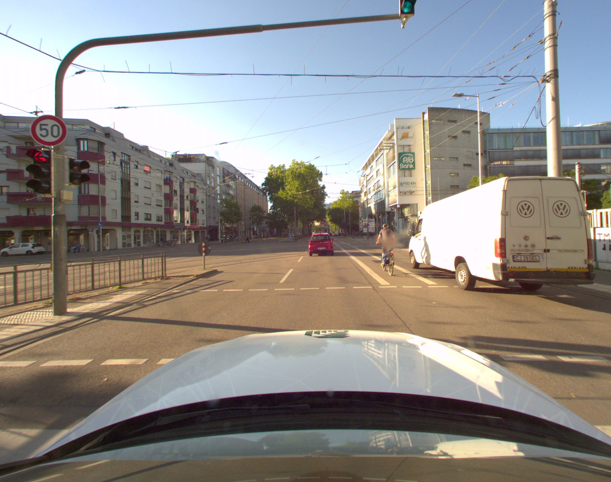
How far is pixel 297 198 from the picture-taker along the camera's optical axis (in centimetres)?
5499

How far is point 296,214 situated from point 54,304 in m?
50.3

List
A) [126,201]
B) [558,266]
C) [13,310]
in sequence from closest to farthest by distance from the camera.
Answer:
[558,266] < [13,310] < [126,201]

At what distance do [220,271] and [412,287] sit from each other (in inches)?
285

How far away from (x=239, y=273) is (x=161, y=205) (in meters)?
49.7

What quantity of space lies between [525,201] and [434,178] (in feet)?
168

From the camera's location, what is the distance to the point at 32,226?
118ft

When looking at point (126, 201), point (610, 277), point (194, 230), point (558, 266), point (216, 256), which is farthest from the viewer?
point (194, 230)

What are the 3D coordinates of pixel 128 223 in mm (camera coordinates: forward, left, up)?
(42129, 26336, 2622)

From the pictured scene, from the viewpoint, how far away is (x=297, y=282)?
7900 mm

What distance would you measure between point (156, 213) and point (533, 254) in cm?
5589

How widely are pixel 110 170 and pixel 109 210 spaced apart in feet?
18.8

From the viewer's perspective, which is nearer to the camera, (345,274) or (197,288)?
(197,288)

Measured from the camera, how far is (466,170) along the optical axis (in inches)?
1999

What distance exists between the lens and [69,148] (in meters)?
5.56

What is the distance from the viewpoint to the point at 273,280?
8.31 metres

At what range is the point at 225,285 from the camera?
7773 millimetres

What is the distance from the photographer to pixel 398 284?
7.17m

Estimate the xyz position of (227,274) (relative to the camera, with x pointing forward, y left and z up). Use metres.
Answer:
(9.89, 2.76, -1.16)

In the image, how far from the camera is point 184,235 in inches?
2414

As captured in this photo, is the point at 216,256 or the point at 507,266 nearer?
the point at 507,266

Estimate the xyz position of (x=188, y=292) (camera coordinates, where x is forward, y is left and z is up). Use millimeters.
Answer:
(7121, 2940, -1281)

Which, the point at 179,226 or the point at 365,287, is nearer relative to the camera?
the point at 365,287
